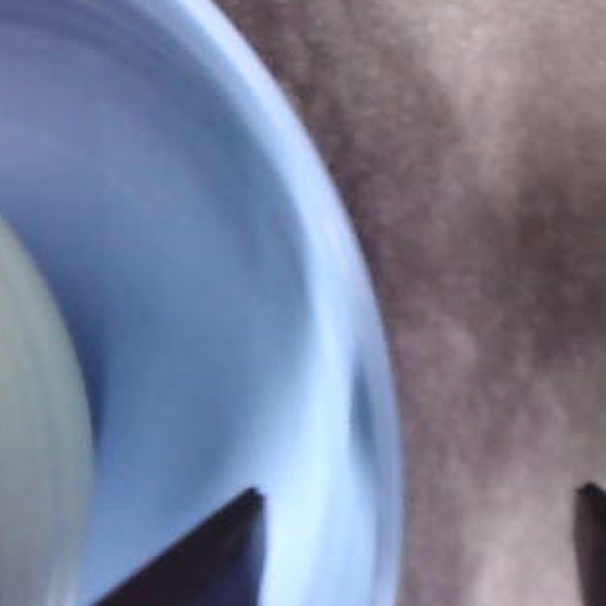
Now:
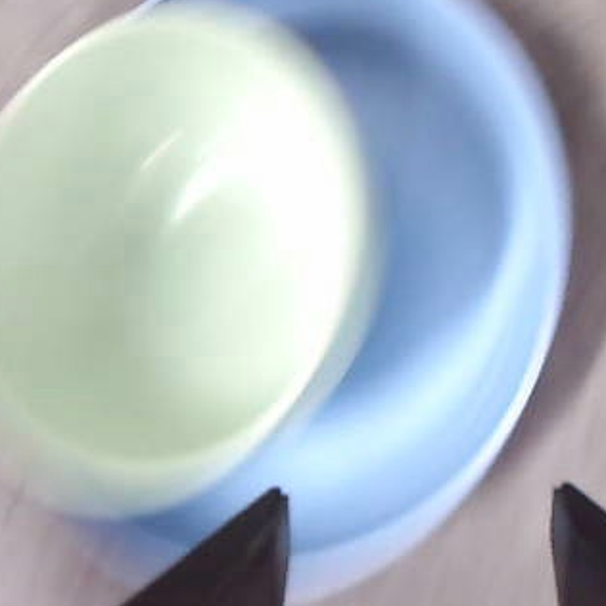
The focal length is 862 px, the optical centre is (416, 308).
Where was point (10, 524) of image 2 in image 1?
out of view
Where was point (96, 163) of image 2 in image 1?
out of view
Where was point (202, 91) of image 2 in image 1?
out of view
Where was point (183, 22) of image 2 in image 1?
out of view
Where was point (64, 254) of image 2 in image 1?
out of view
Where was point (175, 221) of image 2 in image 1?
out of view
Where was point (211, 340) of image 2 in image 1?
out of view
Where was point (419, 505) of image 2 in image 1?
out of view
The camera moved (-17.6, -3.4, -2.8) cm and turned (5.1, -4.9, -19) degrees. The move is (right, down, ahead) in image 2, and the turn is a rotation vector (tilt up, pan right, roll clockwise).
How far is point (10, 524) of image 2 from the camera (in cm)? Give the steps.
Match in image 1: out of view, so can't triangulate
Depth ≈ 31.5 cm
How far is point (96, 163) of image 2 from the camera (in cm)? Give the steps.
Match in image 1: out of view, so can't triangulate
Depth ≈ 27.8 cm
